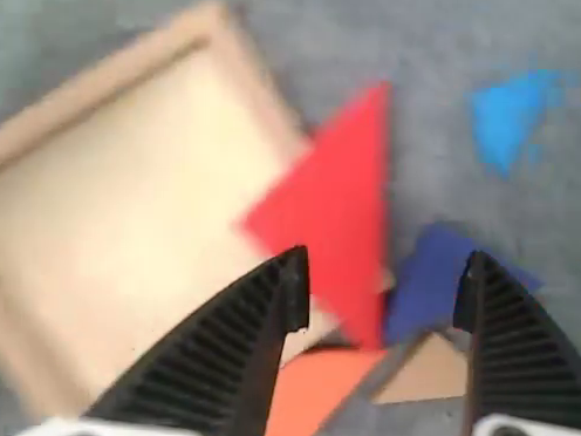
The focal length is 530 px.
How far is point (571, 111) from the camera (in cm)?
20.8
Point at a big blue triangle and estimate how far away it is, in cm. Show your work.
Location: (423, 299)
Edges: (402, 340), (455, 228)
Size in pixels = √((455 − 402)² + (340 − 228)²) = 124 px
Real size ≈ 4.5 cm
Depth = focal length × real size ÷ size in pixels = 530 × 4.5 ÷ 124 = 19.2 cm
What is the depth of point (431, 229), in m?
0.197
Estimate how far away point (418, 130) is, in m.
0.200
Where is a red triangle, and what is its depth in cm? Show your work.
Location: (323, 205)
Edges: (251, 211), (383, 215)
Size in pixels = √((383 − 251)² + (215 − 211)²) = 132 px
Real size ≈ 4.7 cm
Depth = focal length × real size ÷ size in pixels = 530 × 4.7 ÷ 132 = 18.9 cm
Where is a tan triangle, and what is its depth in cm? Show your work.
Location: (436, 369)
Edges: (416, 346), (421, 400)
Size in pixels = √((421 − 416)² + (400 − 346)²) = 54 px
Real size ≈ 2.0 cm
Depth = focal length × real size ÷ size in pixels = 530 × 2.0 ÷ 54 = 19.6 cm
